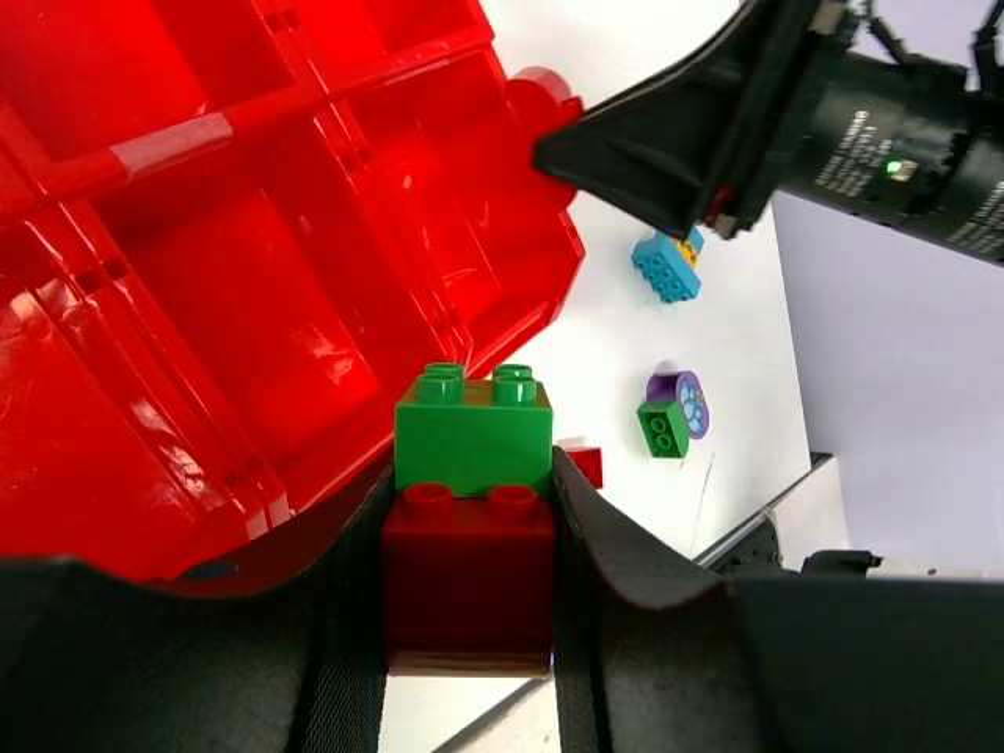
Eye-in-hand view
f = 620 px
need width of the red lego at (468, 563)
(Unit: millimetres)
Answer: 30
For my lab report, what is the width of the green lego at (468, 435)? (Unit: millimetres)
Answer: 31
